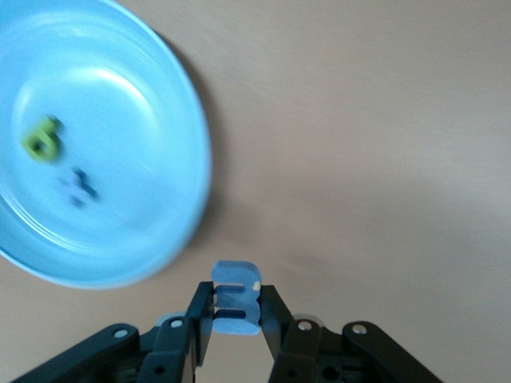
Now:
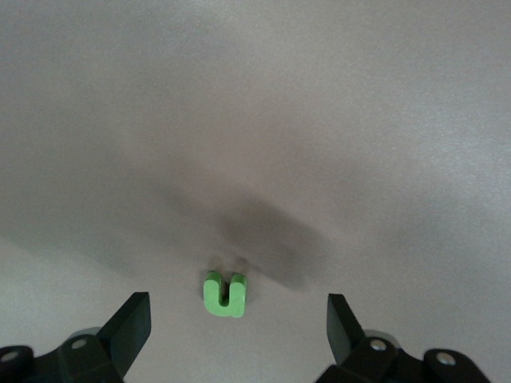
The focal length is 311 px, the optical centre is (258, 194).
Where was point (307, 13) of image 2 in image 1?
[361, 316]
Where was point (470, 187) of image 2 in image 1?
out of view
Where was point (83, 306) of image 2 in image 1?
out of view
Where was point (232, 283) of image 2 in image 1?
out of view
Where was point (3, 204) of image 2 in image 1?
out of view
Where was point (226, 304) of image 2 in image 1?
out of view
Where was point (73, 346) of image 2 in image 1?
on the gripper
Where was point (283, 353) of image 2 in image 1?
out of view
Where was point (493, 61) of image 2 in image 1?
[473, 331]
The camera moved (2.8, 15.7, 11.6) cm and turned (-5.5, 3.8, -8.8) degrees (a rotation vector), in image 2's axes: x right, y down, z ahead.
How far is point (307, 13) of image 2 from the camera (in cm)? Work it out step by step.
In image 1: (361, 316)
Lens distortion: small
Without the rotation = (361, 316) rotated by (5.5, -3.8, 8.8) degrees = (319, 293)
Parallax in y = 293 - 13 = 280 px
Pixels from centre = 293 - 194 = 99 px
Depth = (focal length * move down - pixels from centre * move ahead) / parallax = (311 * 15.7 - 99 * 11.6) / 280 = (4882.7 - 1148.4) / 280 = 3734.3 / 280 = 13.3 cm
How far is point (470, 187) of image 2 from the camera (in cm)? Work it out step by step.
In image 1: out of view, so can't triangulate
Estimated depth ~ 14.7 cm
